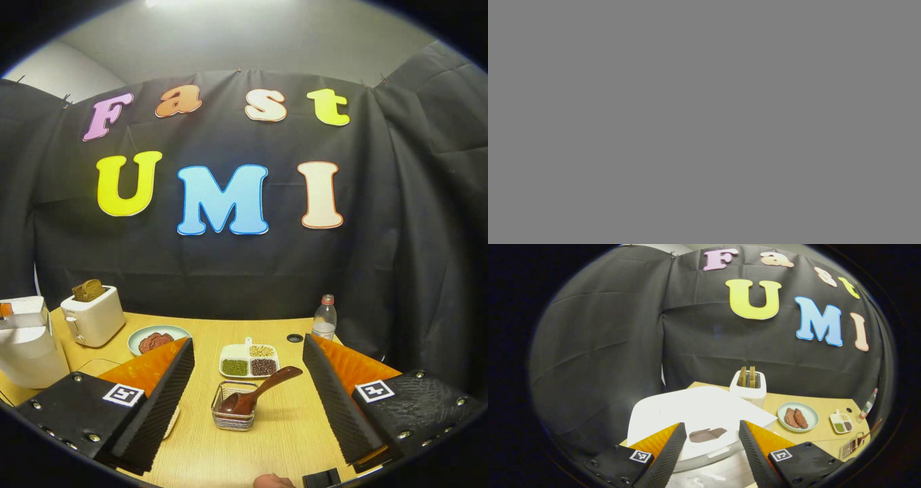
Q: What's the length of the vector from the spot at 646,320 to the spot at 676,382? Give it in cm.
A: About 62 cm.
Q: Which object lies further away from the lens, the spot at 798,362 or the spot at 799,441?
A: The spot at 798,362.
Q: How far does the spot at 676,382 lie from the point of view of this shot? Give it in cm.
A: About 101 cm.
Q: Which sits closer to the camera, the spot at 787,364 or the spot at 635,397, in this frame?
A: The spot at 787,364.
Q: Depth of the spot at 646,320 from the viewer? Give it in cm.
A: About 78 cm.
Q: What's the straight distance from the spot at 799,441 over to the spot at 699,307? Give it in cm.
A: About 97 cm.
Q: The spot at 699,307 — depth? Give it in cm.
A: About 76 cm.
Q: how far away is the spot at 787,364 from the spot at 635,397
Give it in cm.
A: About 108 cm.
